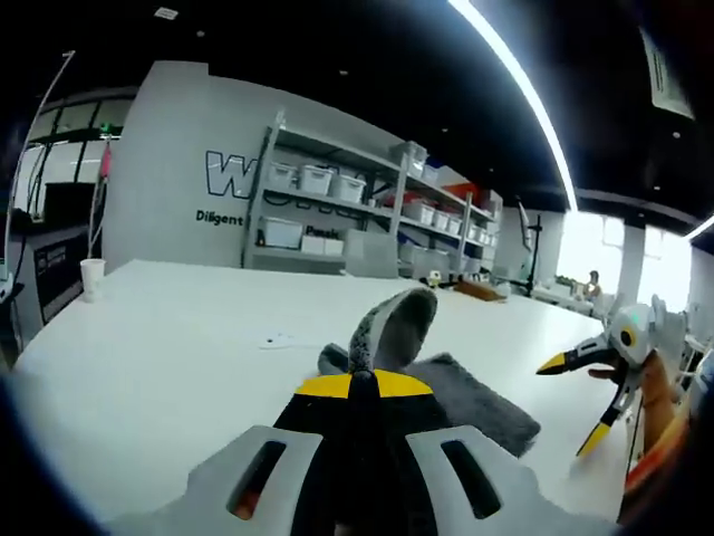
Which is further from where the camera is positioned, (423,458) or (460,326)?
(460,326)

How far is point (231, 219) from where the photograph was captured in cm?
222.5

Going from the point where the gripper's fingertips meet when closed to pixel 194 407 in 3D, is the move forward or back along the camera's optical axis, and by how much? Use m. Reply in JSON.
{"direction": "forward", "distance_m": 0.053}

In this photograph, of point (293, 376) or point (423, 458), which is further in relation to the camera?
point (293, 376)

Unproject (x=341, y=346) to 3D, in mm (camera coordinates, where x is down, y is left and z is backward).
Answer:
(148, 37, -424)

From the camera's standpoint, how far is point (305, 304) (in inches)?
24.64

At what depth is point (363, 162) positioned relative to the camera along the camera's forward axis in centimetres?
257.0

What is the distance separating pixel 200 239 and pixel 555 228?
665.2cm

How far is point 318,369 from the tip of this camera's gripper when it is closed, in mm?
234

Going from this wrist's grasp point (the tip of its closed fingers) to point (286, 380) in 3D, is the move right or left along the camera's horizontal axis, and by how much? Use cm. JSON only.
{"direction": "left", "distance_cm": 10.1}

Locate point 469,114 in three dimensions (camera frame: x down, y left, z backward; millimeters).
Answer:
(-1963, -1379, -2342)

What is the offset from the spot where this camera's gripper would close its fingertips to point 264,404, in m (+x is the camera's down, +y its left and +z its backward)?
(0.110, 0.111, -0.102)

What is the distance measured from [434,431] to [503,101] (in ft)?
10.162

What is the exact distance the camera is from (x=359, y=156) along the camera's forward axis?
237.6 cm

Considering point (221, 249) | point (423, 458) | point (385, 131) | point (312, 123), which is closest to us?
point (423, 458)

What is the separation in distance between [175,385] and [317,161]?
2.783 metres

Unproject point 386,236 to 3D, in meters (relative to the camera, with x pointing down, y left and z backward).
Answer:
(-0.287, -0.228, -2.155)

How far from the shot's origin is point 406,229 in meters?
3.663

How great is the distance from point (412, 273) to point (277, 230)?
1.837 meters

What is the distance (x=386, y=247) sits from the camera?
2132mm

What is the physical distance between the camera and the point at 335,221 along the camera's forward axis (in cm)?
296.7

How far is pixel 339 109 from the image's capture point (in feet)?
8.635

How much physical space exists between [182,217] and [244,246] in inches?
31.20

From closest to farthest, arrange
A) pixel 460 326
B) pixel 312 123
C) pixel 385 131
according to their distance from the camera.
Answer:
pixel 460 326
pixel 312 123
pixel 385 131

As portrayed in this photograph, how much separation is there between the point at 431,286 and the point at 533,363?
0.864 meters

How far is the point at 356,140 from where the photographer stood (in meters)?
2.861
